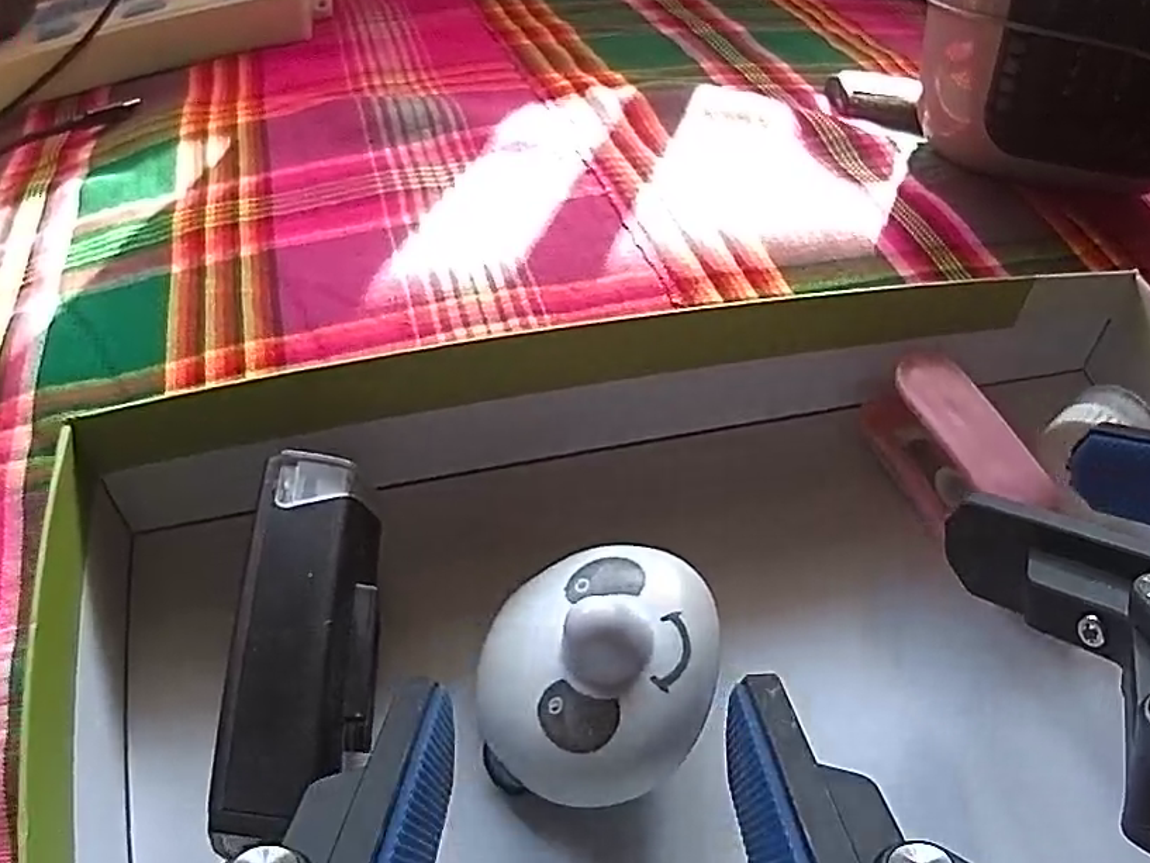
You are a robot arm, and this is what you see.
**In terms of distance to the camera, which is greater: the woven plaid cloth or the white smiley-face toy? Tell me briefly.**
The woven plaid cloth, by depth.

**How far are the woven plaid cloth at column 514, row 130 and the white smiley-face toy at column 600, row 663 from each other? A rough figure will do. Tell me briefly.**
20cm

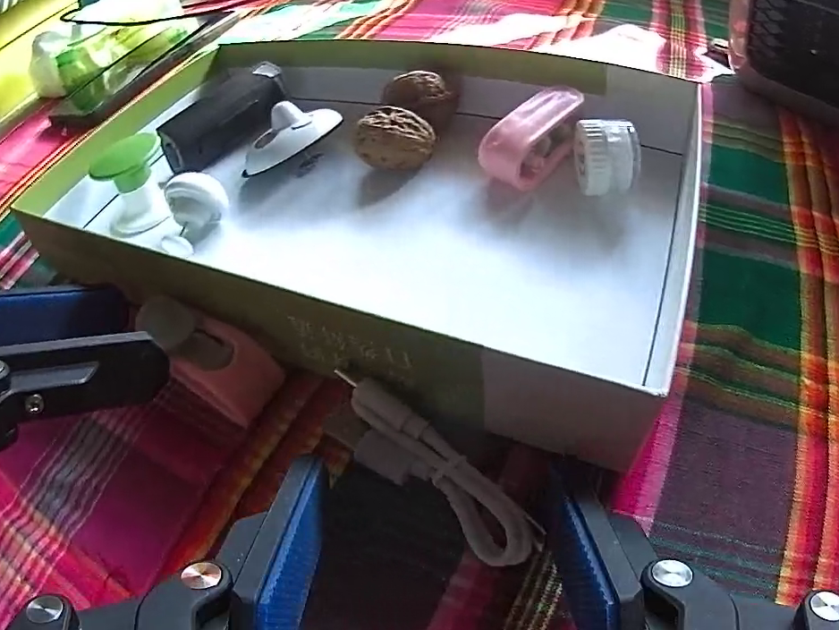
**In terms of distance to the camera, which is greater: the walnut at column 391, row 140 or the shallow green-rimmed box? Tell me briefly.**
The walnut, by depth.

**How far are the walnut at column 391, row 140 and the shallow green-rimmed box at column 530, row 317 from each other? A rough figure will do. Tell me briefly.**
8cm

